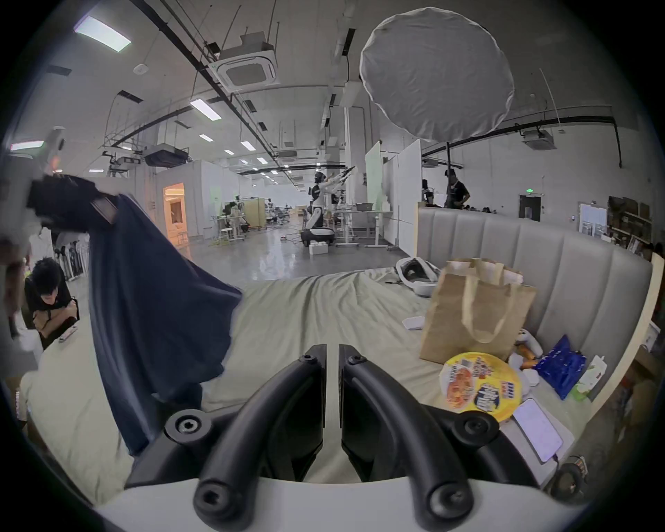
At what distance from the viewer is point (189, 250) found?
4.66 meters

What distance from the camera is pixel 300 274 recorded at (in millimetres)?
2615

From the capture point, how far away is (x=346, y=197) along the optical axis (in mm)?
5678

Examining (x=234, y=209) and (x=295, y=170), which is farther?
(x=295, y=170)

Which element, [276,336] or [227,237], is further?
[227,237]

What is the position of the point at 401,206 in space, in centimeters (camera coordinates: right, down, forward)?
(116.5, -101.8, 310.0)

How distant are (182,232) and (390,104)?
7481 millimetres

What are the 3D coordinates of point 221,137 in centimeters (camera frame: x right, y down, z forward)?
(-401.9, -469.3, 541.5)

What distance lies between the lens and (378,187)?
3685 mm

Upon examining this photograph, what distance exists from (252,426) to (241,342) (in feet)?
1.80

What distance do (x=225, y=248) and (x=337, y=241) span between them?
2870mm

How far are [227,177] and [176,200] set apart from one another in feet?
7.04

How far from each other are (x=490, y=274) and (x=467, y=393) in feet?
0.97

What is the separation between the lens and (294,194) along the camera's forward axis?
679.7 cm

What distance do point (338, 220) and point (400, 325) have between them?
4.48 metres

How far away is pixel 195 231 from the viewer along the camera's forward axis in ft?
18.87

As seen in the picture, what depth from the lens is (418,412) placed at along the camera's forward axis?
50 mm

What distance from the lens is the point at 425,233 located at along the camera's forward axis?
3.080 feet

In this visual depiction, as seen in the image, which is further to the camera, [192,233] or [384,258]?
[192,233]

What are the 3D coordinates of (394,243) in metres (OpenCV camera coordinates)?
(1.180, -0.438, 3.634)

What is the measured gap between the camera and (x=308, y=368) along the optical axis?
81mm

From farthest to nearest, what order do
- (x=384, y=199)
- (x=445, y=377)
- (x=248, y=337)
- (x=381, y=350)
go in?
(x=384, y=199)
(x=248, y=337)
(x=381, y=350)
(x=445, y=377)

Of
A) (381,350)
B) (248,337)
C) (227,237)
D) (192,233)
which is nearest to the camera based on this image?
(381,350)
